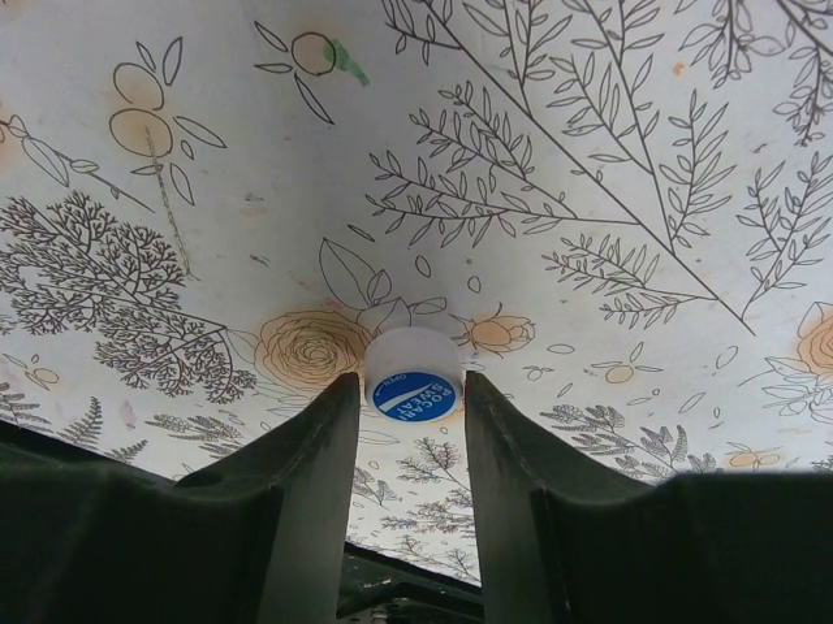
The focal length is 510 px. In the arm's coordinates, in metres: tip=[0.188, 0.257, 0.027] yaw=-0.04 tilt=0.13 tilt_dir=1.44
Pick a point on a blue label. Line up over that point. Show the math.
Blue label: at (414, 397)
Where the gripper would land: (412, 383)
Offset right in the image ≈ 0.000 m
Offset up in the image ≈ -0.002 m
Image right, in the arm's axes = (cos(yaw), sin(yaw)) = (cos(-0.04), sin(-0.04)) = (0.999, -0.040)
Image up, in the arm's axes = (-sin(yaw), cos(yaw)) = (0.040, 0.999)
Move = offset right × image right + offset up × image up = 0.000 × (0.999, -0.040) + (-0.002) × (0.040, 0.999) = (0.000, -0.002) m
Goal = tip + move = (0.188, 0.257) + (0.000, -0.002) = (0.188, 0.255) m
Length of the move = √(0.000² + (-0.002)²) = 0.002 m
Lined up before moving (within 0.02 m)? 0.002 < 0.02, so yes
